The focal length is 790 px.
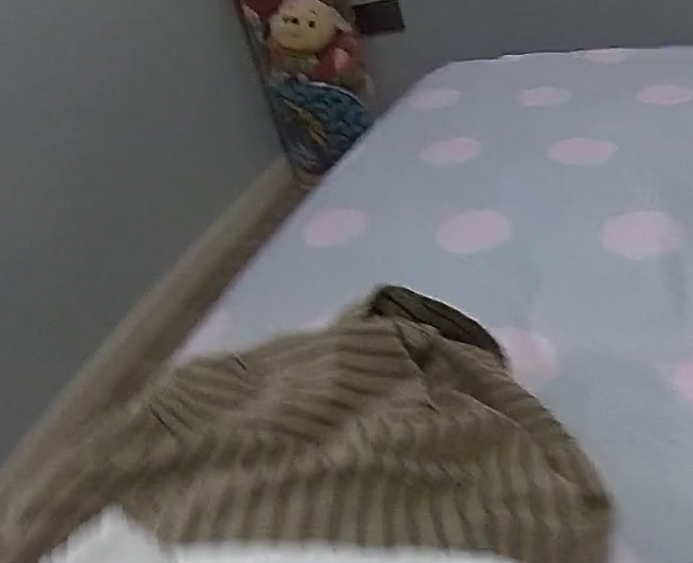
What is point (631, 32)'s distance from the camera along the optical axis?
1617mm

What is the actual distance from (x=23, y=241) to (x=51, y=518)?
1.14m

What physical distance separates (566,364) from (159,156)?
1.34m

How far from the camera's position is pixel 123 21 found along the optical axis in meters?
1.57

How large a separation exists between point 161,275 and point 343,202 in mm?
1000

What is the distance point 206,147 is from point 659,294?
139.6 cm

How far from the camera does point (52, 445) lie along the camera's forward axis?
1.47 m

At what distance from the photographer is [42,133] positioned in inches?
57.61

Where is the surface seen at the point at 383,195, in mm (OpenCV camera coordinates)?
(35, -86, 797)

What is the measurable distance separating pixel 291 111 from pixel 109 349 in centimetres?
74.9

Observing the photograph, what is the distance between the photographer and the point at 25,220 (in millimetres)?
1448

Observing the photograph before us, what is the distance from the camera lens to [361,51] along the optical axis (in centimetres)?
189.1

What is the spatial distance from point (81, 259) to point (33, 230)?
0.13 meters

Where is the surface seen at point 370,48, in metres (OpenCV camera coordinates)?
(0.050, -0.581, 1.940)

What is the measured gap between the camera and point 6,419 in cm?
142.2

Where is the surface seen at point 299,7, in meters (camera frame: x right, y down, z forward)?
(-0.116, -0.640, 1.799)

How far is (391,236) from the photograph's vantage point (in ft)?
2.37

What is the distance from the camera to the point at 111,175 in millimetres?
1594
